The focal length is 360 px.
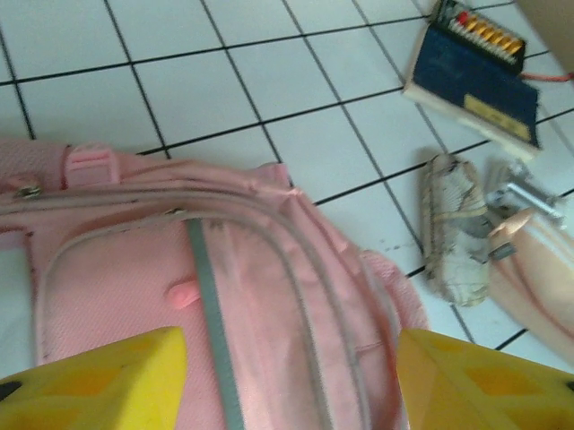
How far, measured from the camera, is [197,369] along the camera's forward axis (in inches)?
8.16

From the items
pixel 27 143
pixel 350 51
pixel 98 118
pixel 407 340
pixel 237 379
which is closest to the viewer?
pixel 407 340

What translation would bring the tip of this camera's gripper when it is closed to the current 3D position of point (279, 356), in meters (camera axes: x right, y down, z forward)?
(-0.005, 0.048, 0.116)

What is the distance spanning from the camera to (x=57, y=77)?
32.3 cm

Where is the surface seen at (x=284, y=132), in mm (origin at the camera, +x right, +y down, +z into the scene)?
(-1, -88, 367)

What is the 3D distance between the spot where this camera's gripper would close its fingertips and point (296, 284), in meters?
0.122

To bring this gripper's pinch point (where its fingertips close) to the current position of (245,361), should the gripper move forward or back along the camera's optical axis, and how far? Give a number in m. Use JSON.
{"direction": "forward", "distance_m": 0.109}

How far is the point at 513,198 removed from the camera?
15.44 inches

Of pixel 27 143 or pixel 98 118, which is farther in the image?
pixel 98 118

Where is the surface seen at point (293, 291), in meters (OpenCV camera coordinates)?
(0.005, 0.045, 0.214)

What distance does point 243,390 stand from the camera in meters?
0.199

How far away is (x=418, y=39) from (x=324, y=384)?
1.504 feet

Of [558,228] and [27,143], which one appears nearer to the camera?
[27,143]

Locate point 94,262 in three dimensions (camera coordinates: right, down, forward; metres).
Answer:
(-0.113, 0.027, 0.208)

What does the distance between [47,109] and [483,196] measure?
45.2cm

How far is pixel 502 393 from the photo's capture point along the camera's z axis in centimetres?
7.2

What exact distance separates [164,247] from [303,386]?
0.385 ft

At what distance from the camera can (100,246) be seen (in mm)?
211

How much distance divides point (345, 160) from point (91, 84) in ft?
0.844

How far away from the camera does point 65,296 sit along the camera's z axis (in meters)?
0.203

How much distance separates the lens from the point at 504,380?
0.238 ft

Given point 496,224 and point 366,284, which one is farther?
point 496,224

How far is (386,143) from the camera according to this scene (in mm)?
396

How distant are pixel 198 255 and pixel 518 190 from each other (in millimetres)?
364

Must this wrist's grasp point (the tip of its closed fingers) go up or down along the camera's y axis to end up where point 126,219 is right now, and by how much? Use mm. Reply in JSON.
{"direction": "up", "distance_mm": 33}

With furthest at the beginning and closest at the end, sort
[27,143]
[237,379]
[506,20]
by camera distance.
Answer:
1. [506,20]
2. [27,143]
3. [237,379]

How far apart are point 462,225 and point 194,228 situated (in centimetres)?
25.4
